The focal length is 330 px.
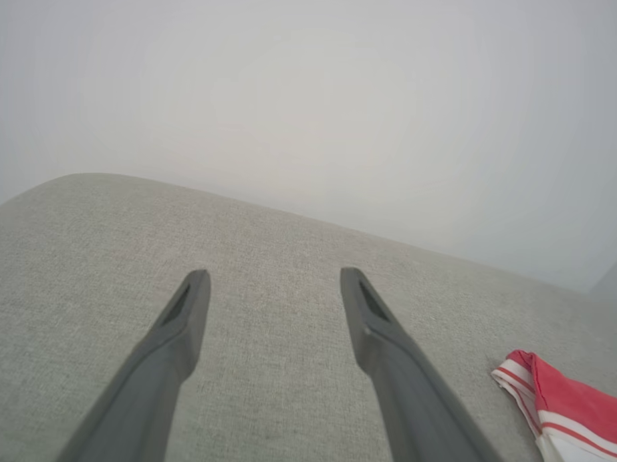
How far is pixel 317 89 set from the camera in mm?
527

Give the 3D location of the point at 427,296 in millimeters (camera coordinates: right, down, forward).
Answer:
(120, 66, 347)

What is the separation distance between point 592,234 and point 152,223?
31.26 inches

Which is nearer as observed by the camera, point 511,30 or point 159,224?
point 159,224

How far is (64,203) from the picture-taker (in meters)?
0.335

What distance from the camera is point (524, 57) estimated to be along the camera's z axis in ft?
1.632

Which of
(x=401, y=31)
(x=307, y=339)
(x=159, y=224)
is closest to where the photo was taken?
(x=307, y=339)

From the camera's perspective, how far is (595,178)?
610 millimetres

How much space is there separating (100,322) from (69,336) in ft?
0.066

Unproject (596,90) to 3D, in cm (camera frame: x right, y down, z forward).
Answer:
(45.1, -22.1, 52.7)

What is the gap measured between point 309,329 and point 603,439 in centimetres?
21.2

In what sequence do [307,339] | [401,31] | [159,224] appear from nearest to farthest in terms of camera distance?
[307,339], [159,224], [401,31]

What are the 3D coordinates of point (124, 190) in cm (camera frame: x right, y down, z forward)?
(-22.9, -5.0, 38.9)

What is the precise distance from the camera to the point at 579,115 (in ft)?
1.803

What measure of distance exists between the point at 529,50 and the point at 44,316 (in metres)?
0.666

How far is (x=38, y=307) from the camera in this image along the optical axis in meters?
0.215

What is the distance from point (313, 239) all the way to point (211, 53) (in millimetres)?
346

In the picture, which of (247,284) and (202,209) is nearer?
(247,284)

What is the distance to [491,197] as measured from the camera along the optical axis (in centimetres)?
62.9

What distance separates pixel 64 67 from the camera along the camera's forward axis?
0.502 meters

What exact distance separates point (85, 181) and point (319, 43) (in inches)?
15.06

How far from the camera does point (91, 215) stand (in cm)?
32.5
